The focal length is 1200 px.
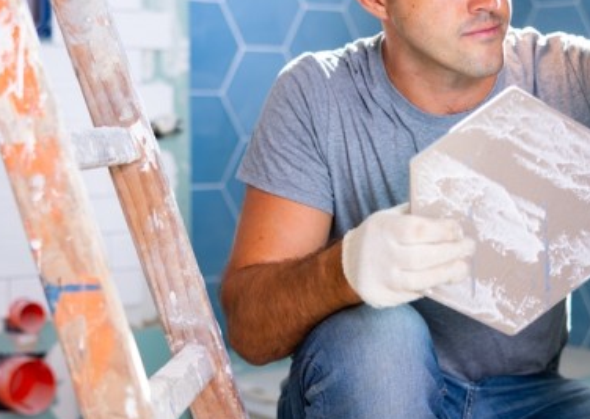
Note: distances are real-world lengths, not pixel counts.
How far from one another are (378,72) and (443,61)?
12 centimetres

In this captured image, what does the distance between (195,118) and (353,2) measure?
605 millimetres

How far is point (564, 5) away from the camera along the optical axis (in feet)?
10.3

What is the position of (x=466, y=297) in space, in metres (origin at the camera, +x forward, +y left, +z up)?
(1.29, -0.19, -0.09)

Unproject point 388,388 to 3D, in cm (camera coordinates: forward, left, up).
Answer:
(138, -11, -21)

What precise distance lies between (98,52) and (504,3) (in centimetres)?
59

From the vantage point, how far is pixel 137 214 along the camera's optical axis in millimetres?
1351

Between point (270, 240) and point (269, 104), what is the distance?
211 millimetres

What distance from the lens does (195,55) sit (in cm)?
307

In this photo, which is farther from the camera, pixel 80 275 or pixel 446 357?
pixel 446 357

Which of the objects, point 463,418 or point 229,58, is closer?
point 463,418

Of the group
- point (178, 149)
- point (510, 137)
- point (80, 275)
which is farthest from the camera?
point (178, 149)

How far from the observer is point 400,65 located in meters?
1.70

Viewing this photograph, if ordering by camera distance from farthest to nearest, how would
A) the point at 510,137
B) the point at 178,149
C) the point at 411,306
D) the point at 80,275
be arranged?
the point at 178,149 > the point at 411,306 > the point at 510,137 > the point at 80,275

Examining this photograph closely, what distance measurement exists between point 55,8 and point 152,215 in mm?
251

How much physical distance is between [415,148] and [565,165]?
38cm

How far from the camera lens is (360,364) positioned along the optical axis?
55.0 inches

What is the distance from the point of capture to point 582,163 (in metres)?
1.31

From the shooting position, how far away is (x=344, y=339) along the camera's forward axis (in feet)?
4.67

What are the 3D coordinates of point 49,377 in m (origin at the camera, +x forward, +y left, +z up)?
(2.60, 0.52, -0.36)

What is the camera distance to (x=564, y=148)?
1299mm

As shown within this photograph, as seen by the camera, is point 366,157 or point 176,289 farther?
point 366,157

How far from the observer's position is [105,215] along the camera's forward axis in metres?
2.63
